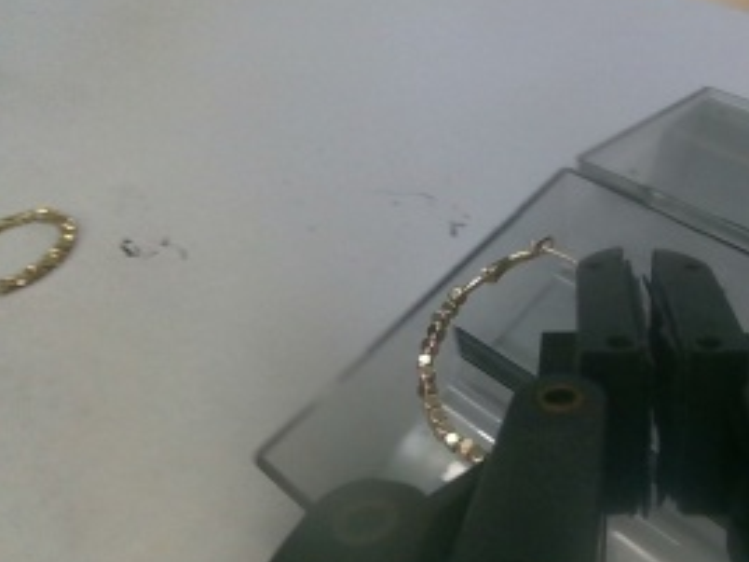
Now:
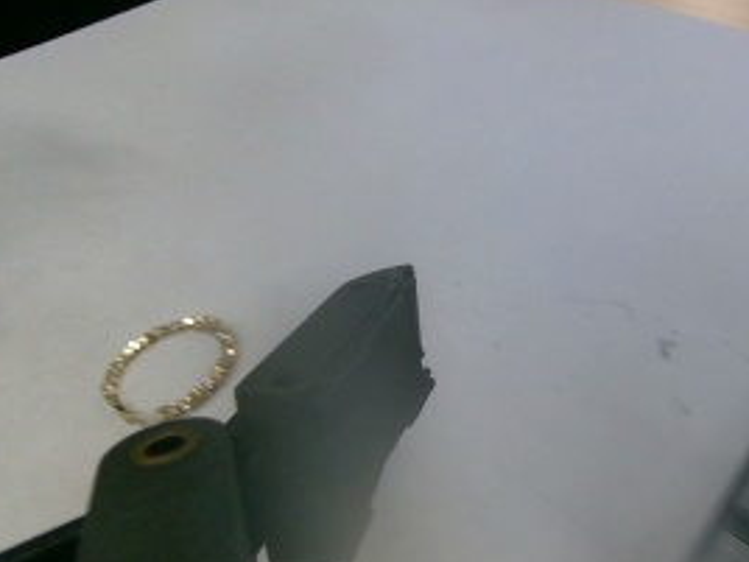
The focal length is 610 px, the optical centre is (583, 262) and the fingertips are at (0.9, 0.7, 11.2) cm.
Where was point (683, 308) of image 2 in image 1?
[478, 197]
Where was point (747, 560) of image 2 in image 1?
[479, 381]
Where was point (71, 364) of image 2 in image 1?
out of view
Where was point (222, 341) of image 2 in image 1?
[64, 230]
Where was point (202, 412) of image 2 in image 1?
[36, 285]
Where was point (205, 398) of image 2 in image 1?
[41, 273]
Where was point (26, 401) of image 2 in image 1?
out of view
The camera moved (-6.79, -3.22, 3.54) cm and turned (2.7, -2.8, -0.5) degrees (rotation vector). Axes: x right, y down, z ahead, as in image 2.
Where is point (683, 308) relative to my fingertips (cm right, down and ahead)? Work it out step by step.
Match in image 1: (478, 197)
Lens distortion: small
With the camera's turn undone = (478, 197) rotated by (-2.7, 2.8, 0.5) degrees = (509, 226)
Shift in x = 509 - 683 = -174 px
Pixels from centre = 509 - 583 = -74 px
Depth = (focal length * move right - pixels from centre * move ahead) / shift = (610 * (-6.79) - (-74) * 3.54) / (-174) = (-4141.9 - (-261.96)) / (-174) = -3879.94 / (-174) = 22.3 cm
Right of the camera = (x - centre x) * depth / focal length = (683 - 583) * 22.3 / 610 = 3.7 cm
Down from the camera = (y - centre y) * depth / focal length = (308 - 262) * 22.3 / 610 = 1.7 cm
Offset = (right, down, depth) - fingertips = (3.7, 1.7, 22.3) - (0.9, 0.7, 11.2) = (2.8, 1.0, 11.1) cm
Would closing now pinch that exact spot? no
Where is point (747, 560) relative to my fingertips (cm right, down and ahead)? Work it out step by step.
Match in image 1: (479, 381)
Lens distortion: small
With the camera's turn undone = (479, 381) rotated by (-2.7, 2.8, 0.5) degrees = (507, 409)
Shift in x = 507 - 747 = -240 px
Pixels from centre = 507 - 583 = -76 px
Depth = (focal length * move right - pixels from centre * move ahead) / shift = (610 * (-6.79) - (-76) * 3.54) / (-240) = (-4141.9 - (-269.04)) / (-240) = -3872.86 / (-240) = 16.1 cm
Right of the camera ~ 4.4 cm
Down from the camera ~ 8.0 cm
Offset = (right, down, depth) - fingertips = (4.4, 8.0, 16.1) - (0.9, 0.7, 11.2) = (3.5, 7.3, 4.9) cm
Would closing now pinch that exact spot? no
